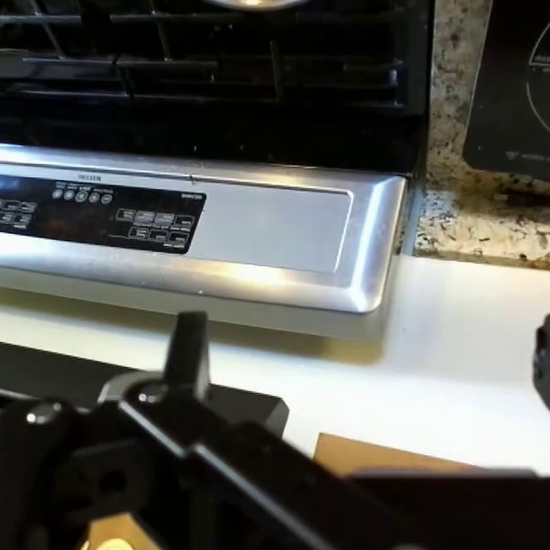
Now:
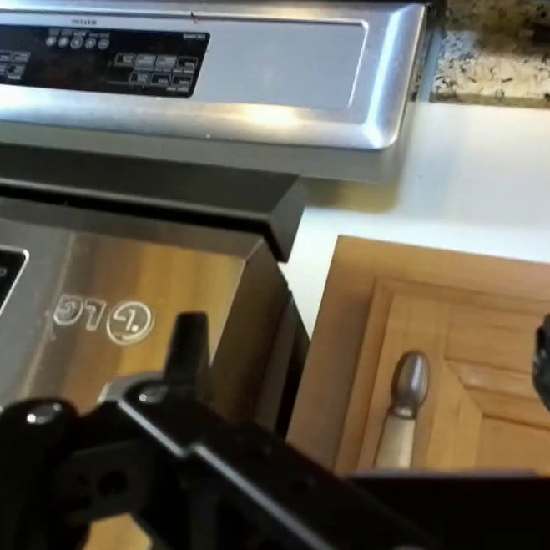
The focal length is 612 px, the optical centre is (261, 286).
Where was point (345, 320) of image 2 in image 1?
hidden
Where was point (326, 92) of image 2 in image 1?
[314, 255]
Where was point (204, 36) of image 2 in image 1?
[201, 196]
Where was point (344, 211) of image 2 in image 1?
[330, 362]
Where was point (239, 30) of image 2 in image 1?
[234, 193]
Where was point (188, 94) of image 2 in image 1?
[183, 251]
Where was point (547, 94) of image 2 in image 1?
[522, 255]
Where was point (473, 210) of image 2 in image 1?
[456, 365]
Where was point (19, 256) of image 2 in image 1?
hidden
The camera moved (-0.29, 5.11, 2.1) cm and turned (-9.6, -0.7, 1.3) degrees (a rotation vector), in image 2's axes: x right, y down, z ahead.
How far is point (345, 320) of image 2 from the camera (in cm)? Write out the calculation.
In image 1: hidden, so can't triangulate
Depth by eye ≈ 30.4 cm
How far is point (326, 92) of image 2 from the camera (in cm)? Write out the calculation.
In image 1: (314, 255)
Lens distortion: small
With the camera's turn undone = (314, 255) rotated by (9.6, 0.7, -1.3) degrees = (321, 149)
Disparity in y = 149 - 92 = 57 px
Pixels from centre = 149 - 286 = -137 px
Depth = (focal length * move down - pixels from centre * move ahead) / disparity = (612 * 5.11 - (-137) * 2.1) / 57 = (3127.32 - (-287.7)) / 57 = 3415.02 / 57 = 59.9 cm
